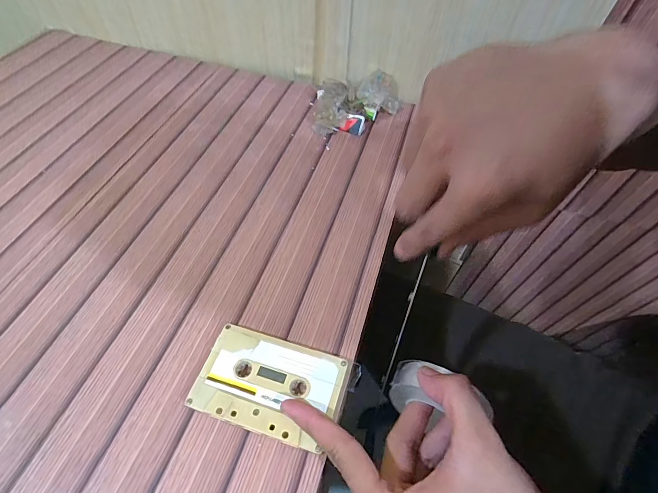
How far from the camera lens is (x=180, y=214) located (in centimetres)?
36.1

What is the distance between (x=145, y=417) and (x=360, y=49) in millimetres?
447

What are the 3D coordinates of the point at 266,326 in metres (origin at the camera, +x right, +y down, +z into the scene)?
(-0.051, 0.065, 0.291)

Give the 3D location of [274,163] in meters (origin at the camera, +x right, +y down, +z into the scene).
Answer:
(-0.062, -0.094, 0.406)

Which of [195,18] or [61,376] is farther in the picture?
[195,18]

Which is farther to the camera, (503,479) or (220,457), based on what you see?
(220,457)

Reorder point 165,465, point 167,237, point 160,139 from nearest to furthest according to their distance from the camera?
point 165,465
point 167,237
point 160,139

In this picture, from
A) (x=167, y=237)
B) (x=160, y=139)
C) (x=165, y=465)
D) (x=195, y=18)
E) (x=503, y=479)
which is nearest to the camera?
(x=503, y=479)

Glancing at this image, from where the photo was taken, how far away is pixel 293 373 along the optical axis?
0.854 ft

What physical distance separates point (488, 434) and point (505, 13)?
400 millimetres

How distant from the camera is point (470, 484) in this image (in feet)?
0.614

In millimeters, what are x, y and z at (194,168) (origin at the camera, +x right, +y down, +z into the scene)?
(-150, -86, 399)

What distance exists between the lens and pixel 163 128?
43.3cm

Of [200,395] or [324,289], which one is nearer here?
[200,395]

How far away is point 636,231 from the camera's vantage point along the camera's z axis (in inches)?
22.25

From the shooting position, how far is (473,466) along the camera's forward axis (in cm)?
19.1

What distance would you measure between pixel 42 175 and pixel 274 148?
0.812 ft

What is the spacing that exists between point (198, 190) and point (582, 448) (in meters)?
0.468

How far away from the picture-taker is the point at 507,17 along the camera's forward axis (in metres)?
0.376

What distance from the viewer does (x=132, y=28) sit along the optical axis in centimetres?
51.9

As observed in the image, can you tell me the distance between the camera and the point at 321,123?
432 millimetres

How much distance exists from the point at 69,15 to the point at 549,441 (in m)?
0.832

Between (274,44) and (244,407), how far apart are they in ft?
1.481
